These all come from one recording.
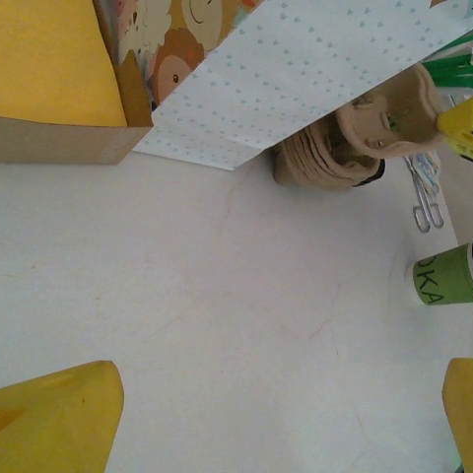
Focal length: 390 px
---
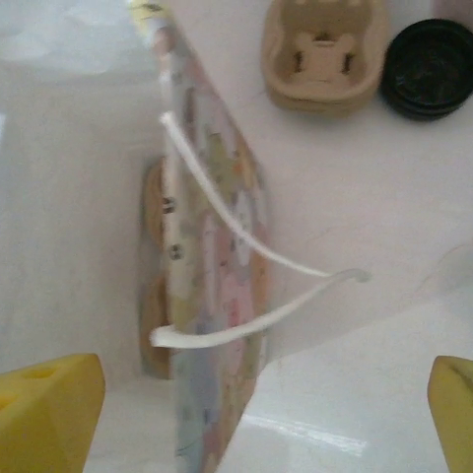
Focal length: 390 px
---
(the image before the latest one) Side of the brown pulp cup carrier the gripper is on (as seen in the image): left
